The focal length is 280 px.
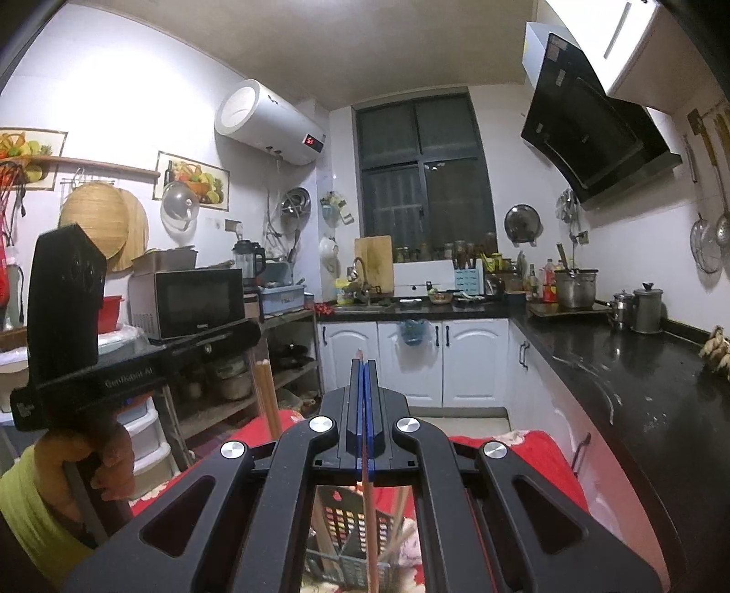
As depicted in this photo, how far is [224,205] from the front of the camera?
1566 millimetres

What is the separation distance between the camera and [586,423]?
15.56 inches

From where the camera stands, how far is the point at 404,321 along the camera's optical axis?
66.19 inches

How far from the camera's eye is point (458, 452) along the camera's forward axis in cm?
7.3

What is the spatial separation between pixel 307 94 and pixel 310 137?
75.4 centimetres

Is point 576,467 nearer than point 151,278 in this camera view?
Yes

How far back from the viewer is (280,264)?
1.812m

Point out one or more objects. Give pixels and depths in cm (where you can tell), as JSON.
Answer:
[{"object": "red floral cloth", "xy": [524, 449], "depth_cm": 47.0}, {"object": "gray slotted basket", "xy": [340, 525], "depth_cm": 28.8}, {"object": "thin wooden chopstick", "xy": [369, 515]}]

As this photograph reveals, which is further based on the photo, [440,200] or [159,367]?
[440,200]

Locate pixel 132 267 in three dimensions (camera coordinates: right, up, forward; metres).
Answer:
(-1.075, 0.148, 0.973)

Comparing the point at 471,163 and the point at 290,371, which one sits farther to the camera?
the point at 471,163

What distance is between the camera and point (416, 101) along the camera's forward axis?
213.6 cm

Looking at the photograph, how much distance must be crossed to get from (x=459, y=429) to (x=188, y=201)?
203.1 cm

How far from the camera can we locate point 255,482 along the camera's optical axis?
6.3 cm

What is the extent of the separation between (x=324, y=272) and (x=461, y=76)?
2.140 metres

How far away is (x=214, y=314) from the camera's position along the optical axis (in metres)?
1.021

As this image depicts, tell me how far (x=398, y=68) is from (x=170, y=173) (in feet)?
6.329

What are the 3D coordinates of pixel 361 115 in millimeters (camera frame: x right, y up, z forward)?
(-13, 1828, 2360)
